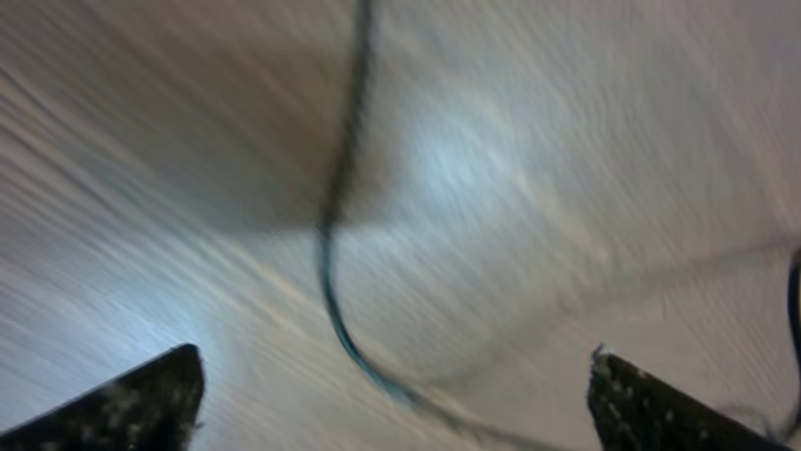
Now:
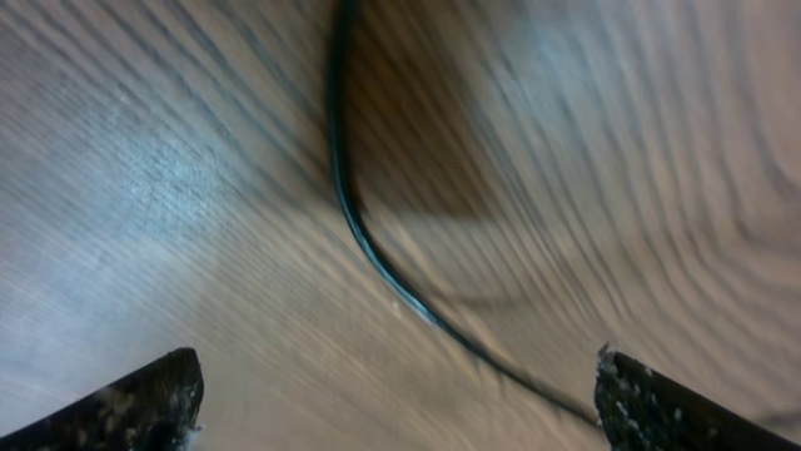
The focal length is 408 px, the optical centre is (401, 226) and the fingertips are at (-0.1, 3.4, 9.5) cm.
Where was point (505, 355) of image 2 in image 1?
[476, 418]
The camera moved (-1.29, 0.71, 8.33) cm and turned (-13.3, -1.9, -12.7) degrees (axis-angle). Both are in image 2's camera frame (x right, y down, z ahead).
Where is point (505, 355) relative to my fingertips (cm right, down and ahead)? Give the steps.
In image 1: (476, 418)
Lens distortion: small
With the camera's turn undone = (476, 418) rotated by (13.3, 1.9, 12.7) degrees = (453, 325)
Shift in x = 453 − 505 = -52 px
Pixels from centre = 453 − 401 = 52 px
Depth = (focal length × move right − pixels from centre × move ahead) ÷ shift = (408 × (-1.29) − 52 × 8.33) ÷ (-52) = (-526.32 − 433.16) ÷ (-52) = -959.48 ÷ (-52) = 18.5 cm
Right of the camera = (x − centre x) × depth ÷ focal length = (505 − 401) × 18.5 ÷ 408 = 4.7 cm
Down from the camera = (y − centre y) × depth ÷ focal length = (355 − 226) × 18.5 ÷ 408 = 5.8 cm
Offset = (right, down, depth) − fingertips = (4.7, 5.8, 18.5) − (-0.1, 3.4, 9.5) = (4.8, 2.4, 9.0) cm
Is that point where the fingertips would close? no
